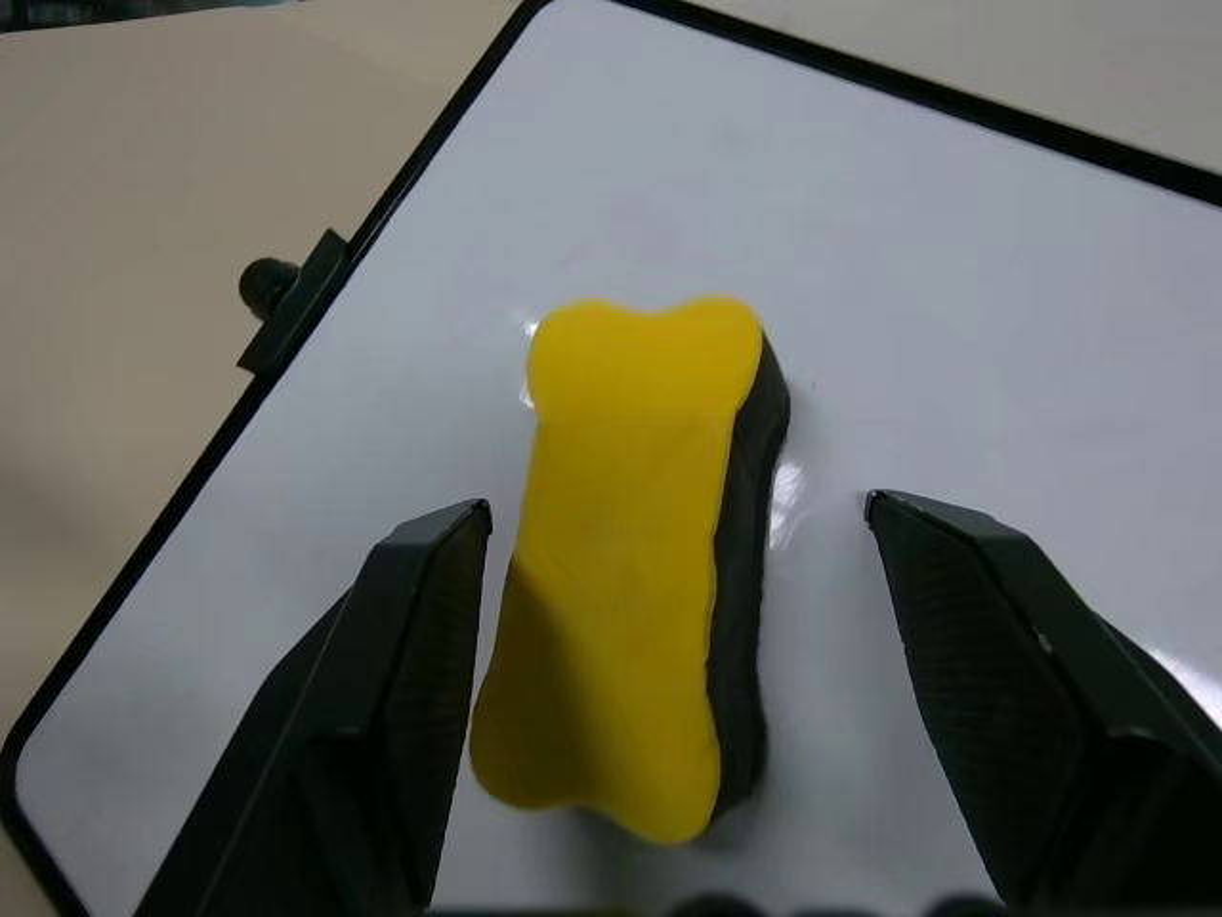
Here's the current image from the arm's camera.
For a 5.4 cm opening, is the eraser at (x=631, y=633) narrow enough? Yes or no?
Yes.
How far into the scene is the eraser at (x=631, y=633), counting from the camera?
96 mm.
